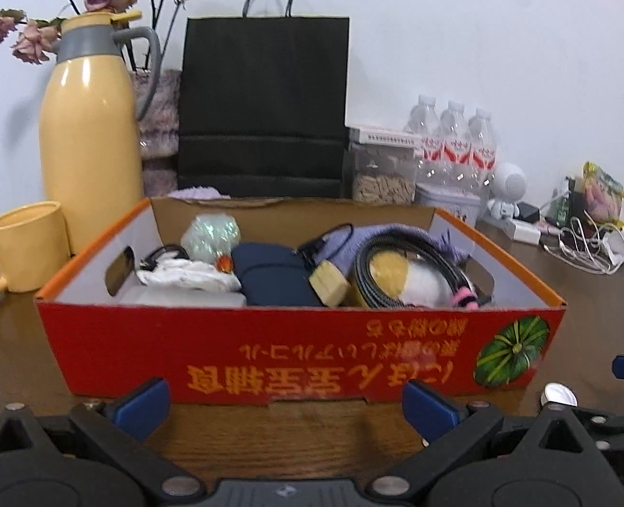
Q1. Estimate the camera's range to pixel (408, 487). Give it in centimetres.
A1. 5.6cm.

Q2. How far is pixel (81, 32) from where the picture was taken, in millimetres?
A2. 306mm.

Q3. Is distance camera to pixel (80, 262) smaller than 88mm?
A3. No.

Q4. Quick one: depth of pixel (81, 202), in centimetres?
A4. 35.8cm.

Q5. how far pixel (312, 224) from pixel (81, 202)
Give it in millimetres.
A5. 275mm.

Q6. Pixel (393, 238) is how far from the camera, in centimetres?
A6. 26.9cm.

